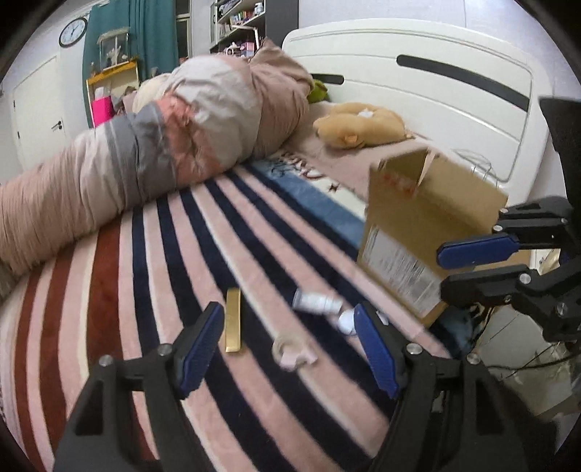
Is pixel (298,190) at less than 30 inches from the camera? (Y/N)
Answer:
Y
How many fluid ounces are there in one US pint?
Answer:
There are 16 US fluid ounces in one US pint.
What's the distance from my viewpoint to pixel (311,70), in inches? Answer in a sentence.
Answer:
I'd say 37.0 inches.
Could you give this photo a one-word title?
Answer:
Bedroom
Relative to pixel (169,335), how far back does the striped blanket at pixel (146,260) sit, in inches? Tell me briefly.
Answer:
Approximately 4.0 inches.
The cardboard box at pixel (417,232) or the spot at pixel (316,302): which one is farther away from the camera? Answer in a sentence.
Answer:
That's the spot at pixel (316,302).
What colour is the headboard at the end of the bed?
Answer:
The headboard is white.
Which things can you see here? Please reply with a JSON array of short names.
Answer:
["bed", "striped cover", "cardboard box", "robot gripper", "wall clock", "cushion", "rumpled bedding", "thin gold object", "small white objects"]
